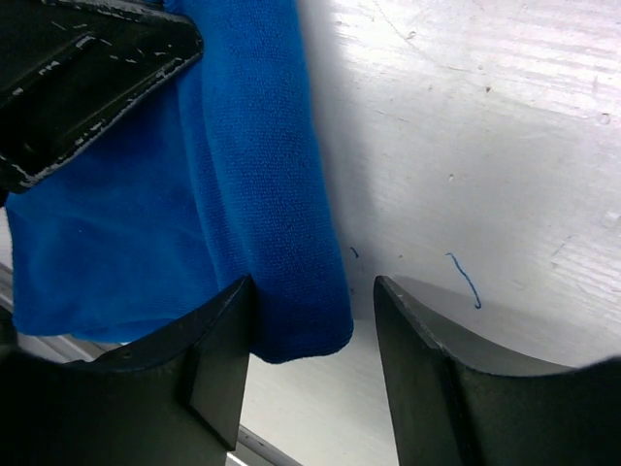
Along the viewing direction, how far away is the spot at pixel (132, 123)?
17.0 centimetres.
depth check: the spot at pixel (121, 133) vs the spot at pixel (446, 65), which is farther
The spot at pixel (121, 133).
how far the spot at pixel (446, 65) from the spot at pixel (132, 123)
13.4 centimetres.
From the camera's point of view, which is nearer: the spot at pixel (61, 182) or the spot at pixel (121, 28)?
The spot at pixel (121, 28).
